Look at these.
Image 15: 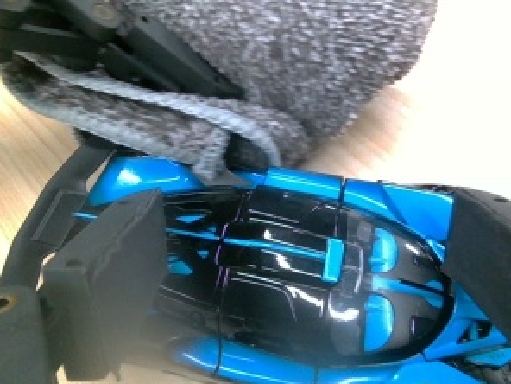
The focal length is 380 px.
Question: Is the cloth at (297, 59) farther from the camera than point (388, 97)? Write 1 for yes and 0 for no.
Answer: 0

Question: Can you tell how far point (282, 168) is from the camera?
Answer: Maybe 4.8 in.

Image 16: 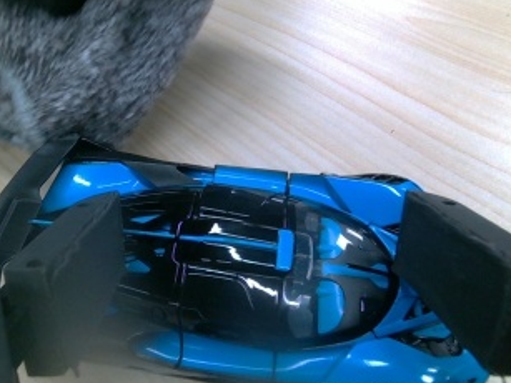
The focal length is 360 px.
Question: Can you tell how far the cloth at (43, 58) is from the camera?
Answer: Maybe 4.3 in.

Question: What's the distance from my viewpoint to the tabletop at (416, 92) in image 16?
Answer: The tabletop at (416, 92) in image 16 sits about 6.7 in away.

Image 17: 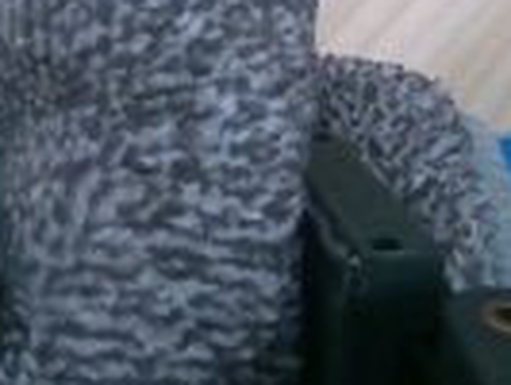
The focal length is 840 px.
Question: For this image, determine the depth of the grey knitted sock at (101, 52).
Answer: It's roughly 2.6 in from the lens.

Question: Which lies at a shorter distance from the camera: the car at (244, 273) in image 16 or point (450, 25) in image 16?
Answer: The car at (244, 273) in image 16 is closer to the camera.

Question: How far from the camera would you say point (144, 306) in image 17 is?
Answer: Maybe 2.5 in.

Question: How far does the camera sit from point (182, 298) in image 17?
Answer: Estimated at 2.5 in.

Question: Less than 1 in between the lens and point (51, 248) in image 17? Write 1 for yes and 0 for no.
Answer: 0

